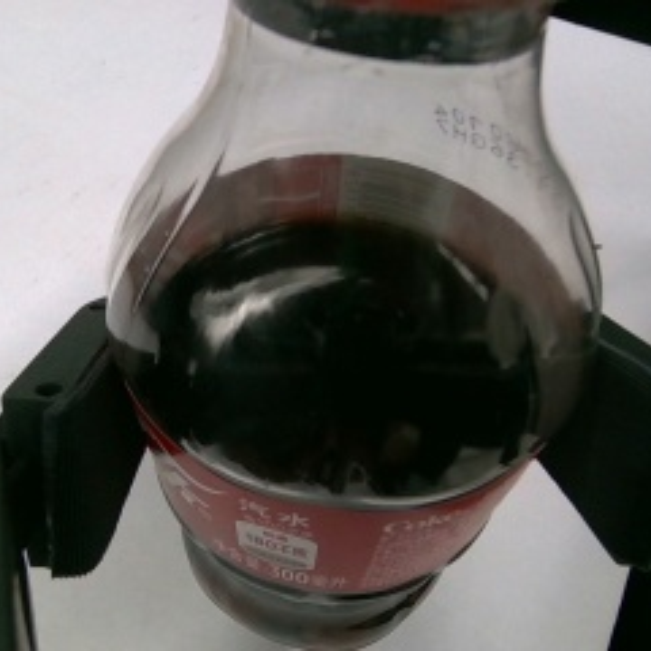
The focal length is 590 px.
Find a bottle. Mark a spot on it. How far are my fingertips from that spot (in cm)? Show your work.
Where the fingertips would meet: pixel (340, 364), depth: about 11.4 cm
Bottle: pixel (351, 313), depth: about 6.5 cm
Ahead = object depth - fingertip depth = 6.5 - 11.4 = -4.9 cm
Right of the fingertips: about -0.3 cm
Down from the fingertips: about -0.9 cm
Total distance = sqrt(ahead^2 + right^2 + down^2) = sqrt((-4.9)^2 + (-0.3)^2 + (-0.9)^2) = 5.0 cm
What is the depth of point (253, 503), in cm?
7.2
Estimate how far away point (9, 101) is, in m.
0.321
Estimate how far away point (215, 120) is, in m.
0.067
